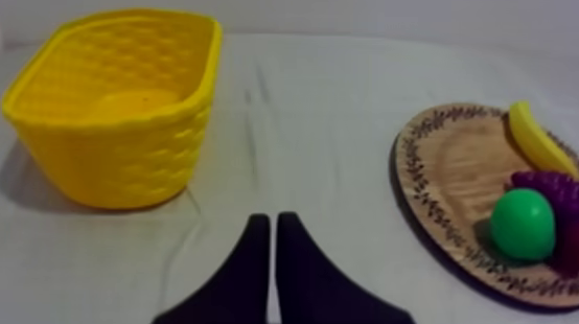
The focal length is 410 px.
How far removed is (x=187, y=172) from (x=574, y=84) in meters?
0.780

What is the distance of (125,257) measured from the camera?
331mm

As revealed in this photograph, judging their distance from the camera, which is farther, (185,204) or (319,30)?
(319,30)

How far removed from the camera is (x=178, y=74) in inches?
19.59

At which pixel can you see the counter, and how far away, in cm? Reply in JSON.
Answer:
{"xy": [334, 91], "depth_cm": 56.6}

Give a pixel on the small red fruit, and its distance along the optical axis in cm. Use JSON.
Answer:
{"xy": [577, 249], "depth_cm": 30.2}

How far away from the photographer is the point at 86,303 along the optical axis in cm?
28.8

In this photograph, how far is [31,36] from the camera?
25.30 inches

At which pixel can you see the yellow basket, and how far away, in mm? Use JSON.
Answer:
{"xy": [115, 159], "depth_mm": 315}

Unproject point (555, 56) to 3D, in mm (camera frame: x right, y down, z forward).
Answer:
(638, -245, 788)

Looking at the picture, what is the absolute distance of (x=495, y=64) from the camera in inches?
27.64

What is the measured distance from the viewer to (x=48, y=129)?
0.927ft

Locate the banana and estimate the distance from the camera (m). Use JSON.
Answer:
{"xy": [538, 143], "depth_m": 0.458}

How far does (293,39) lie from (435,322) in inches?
21.42

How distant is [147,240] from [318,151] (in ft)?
0.706

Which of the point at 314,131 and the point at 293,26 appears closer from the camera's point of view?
the point at 314,131

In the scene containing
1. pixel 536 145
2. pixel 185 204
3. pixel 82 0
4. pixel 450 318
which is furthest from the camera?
pixel 82 0

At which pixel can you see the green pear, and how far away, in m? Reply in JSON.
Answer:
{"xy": [520, 224], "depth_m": 0.317}

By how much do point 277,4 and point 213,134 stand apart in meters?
0.330

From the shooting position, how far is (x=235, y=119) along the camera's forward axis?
0.501 meters

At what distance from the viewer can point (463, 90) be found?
605 millimetres

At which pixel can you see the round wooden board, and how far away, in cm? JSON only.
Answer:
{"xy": [448, 180], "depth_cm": 42.2}

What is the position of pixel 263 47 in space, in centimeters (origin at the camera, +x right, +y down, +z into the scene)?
(-4.2, -19.2, 66.0)
